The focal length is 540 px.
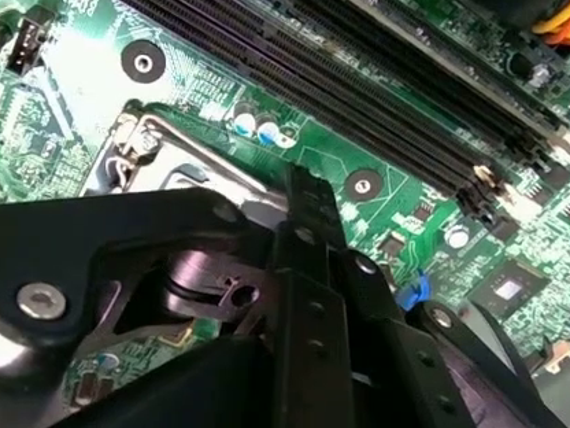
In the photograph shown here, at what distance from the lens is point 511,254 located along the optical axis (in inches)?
7.48

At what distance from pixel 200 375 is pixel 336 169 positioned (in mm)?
103

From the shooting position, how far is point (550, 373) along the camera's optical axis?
0.225 m

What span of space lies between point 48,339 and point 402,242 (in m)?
0.137

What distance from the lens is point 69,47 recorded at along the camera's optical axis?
5.62 inches

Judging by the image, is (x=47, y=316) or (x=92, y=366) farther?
(x=92, y=366)

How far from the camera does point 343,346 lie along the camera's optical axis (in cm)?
8.7

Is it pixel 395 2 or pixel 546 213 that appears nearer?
pixel 395 2

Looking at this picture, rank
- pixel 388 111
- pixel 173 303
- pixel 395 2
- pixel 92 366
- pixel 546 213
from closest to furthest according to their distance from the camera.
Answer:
pixel 173 303 < pixel 395 2 < pixel 388 111 < pixel 546 213 < pixel 92 366

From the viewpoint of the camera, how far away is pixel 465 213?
0.547 ft

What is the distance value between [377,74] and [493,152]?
44 millimetres

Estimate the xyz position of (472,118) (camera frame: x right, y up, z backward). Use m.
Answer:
(0.053, 0.027, -0.157)

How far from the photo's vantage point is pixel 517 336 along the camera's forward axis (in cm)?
21.2

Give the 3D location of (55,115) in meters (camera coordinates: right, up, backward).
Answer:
(-0.066, 0.028, -0.152)

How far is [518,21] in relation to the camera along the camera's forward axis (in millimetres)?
126

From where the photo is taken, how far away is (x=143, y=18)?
0.140 meters

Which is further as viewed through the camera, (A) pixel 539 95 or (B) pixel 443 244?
(B) pixel 443 244

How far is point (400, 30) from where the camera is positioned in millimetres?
119

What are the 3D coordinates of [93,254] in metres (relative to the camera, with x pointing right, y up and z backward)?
(-0.030, -0.006, -0.082)

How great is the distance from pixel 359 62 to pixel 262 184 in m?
0.045

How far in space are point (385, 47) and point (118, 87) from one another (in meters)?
0.073

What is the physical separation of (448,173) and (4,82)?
0.130 m

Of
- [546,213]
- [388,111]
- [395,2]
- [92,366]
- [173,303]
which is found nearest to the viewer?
[173,303]
